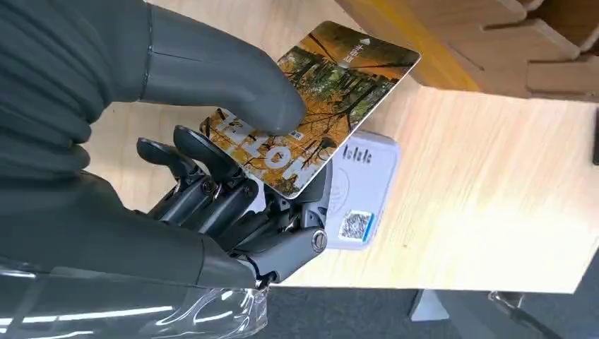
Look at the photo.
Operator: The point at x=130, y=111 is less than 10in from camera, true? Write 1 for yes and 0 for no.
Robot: 1
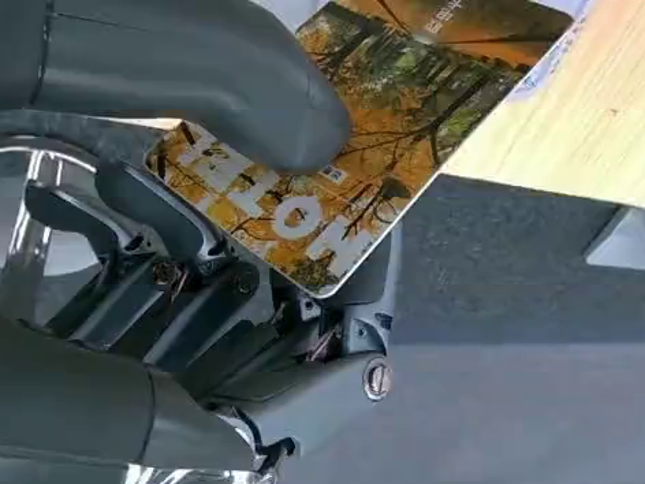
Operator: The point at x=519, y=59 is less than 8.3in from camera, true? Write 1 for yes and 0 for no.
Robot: 1
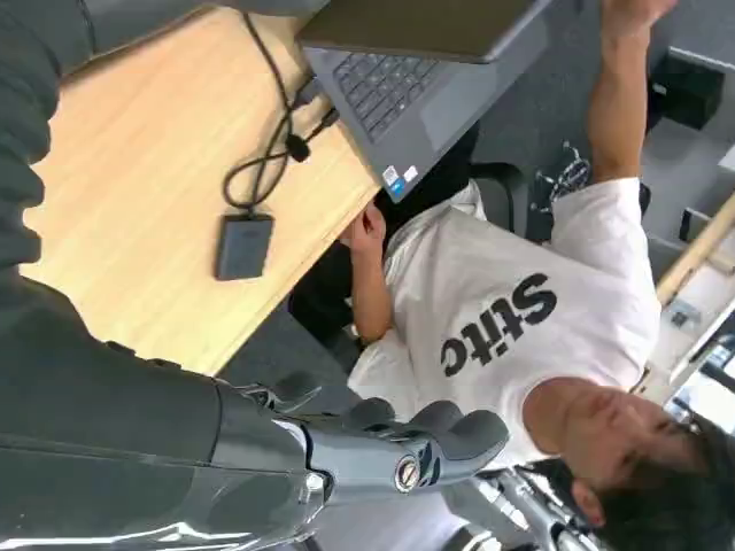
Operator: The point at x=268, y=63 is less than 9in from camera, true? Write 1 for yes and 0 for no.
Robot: 0
